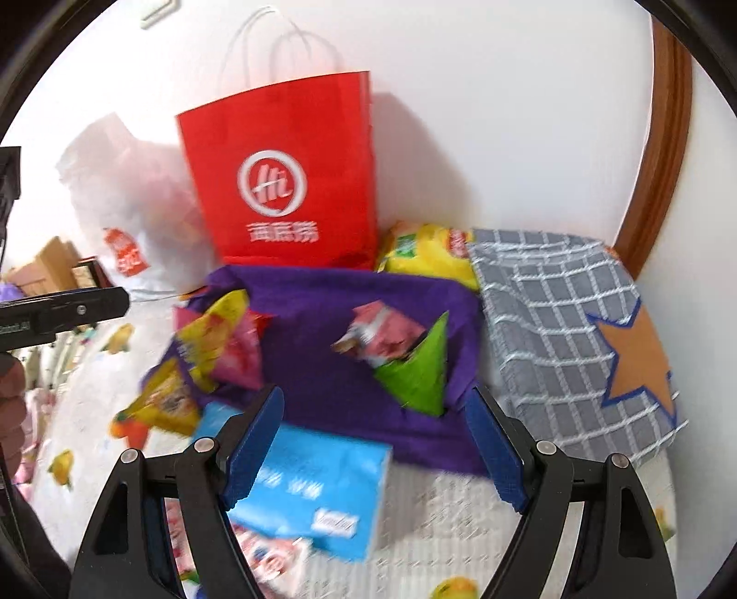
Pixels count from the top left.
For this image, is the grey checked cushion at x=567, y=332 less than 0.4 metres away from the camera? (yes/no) yes
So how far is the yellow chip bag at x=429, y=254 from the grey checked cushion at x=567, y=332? approx. 0.204 metres
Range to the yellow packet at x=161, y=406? approx. 0.188 metres
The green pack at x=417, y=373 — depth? approx. 0.236 metres
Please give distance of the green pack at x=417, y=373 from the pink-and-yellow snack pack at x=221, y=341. approx. 0.189 metres
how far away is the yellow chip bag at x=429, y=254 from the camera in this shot approx. 0.363 metres
